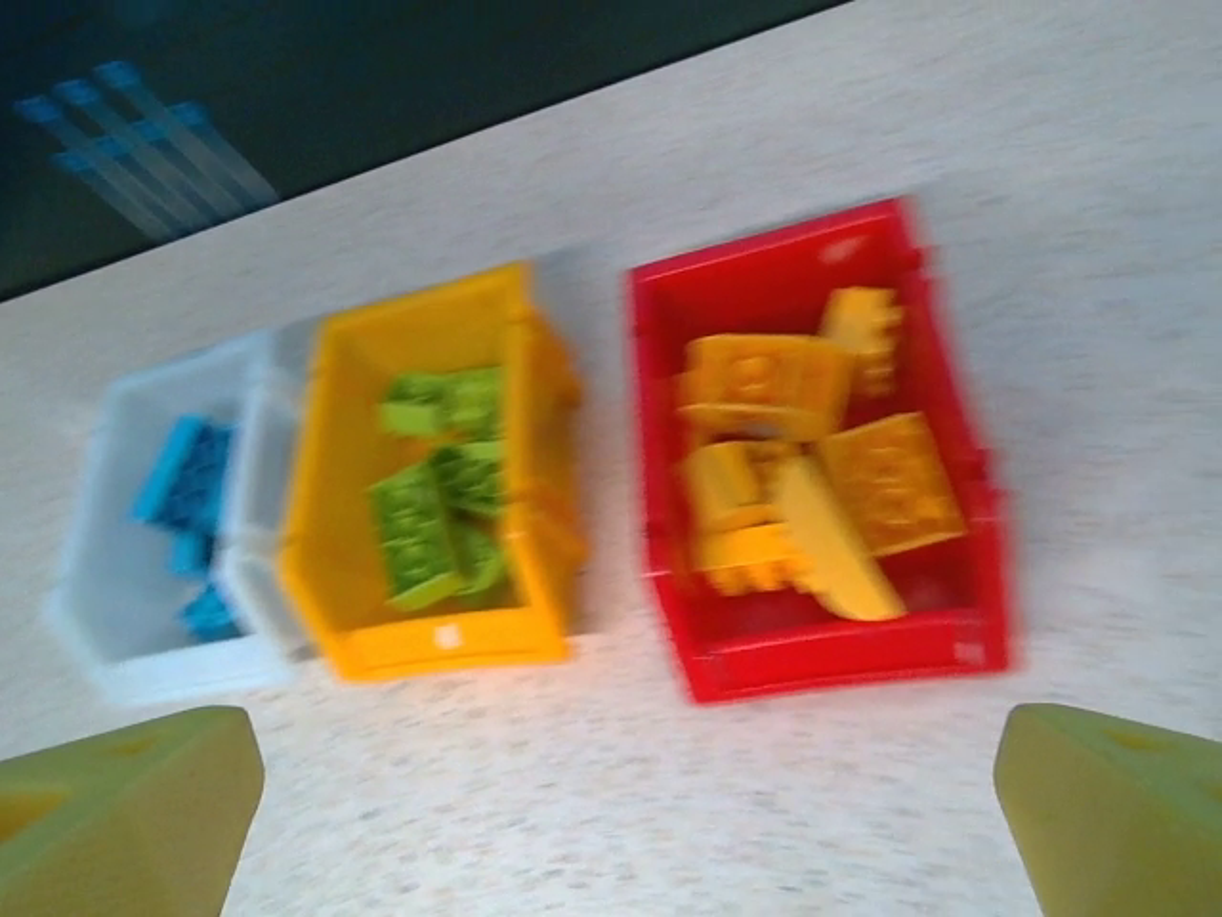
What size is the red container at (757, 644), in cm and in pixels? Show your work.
Physical span: about 18.2 cm
Edge pixels: (792, 226), (842, 685)
Span in pixels = sqrt((842 - 792)^2 + (685 - 226)^2) = 462 px
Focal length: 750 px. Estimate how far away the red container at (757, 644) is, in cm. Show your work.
Distance = focal length * physical span / span in pixels = 750 * 18.2 / 462 = 29.5 cm
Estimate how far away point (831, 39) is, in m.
0.455
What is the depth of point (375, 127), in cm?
53.7
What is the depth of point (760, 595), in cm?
32.1
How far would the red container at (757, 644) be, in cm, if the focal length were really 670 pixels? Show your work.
Distance = focal length * physical span / span in pixels = 670 * 18.2 / 462 = 26.4 cm
